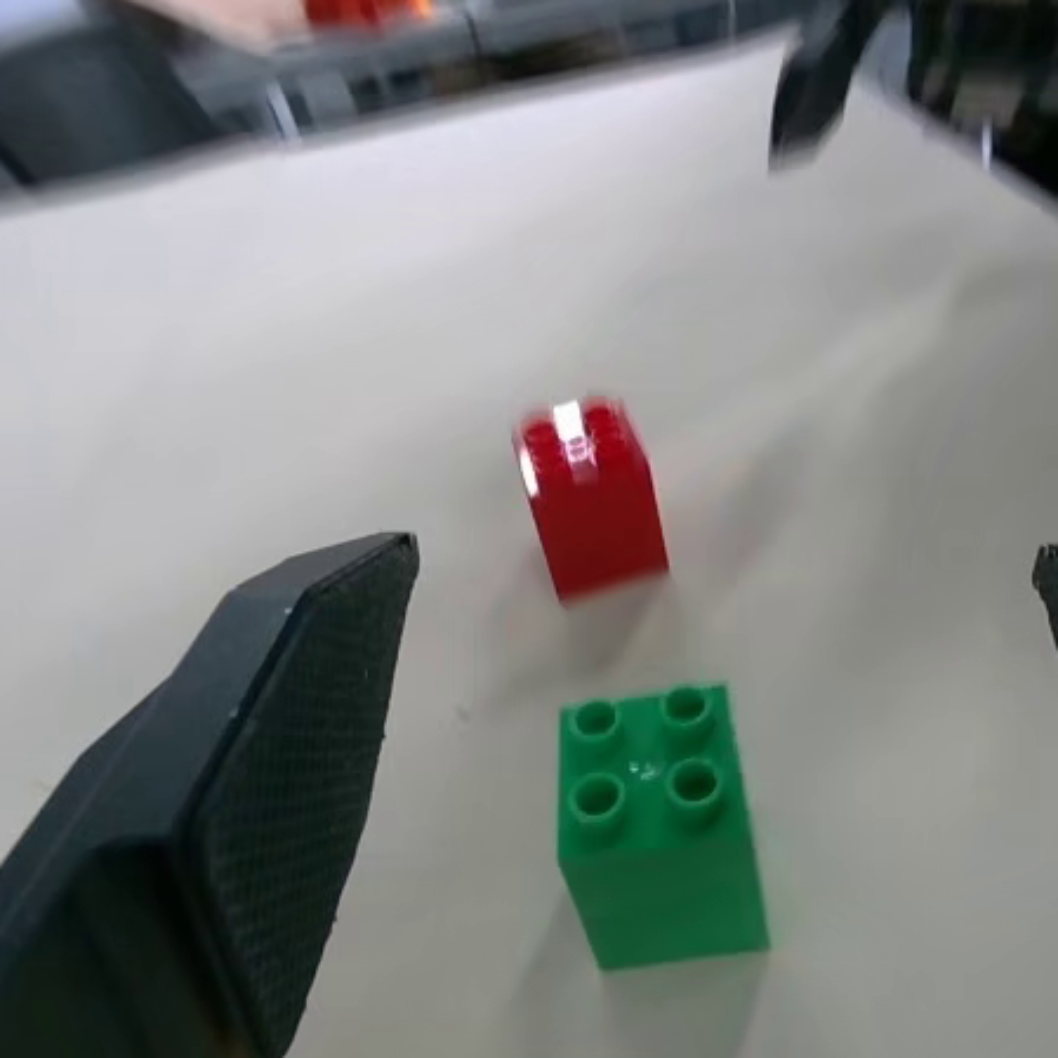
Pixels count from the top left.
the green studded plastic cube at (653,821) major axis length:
47 mm
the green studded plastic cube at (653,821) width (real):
29 mm
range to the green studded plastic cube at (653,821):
142 mm
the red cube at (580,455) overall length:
50 mm
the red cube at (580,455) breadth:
30 mm
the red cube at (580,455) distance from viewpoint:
231 mm
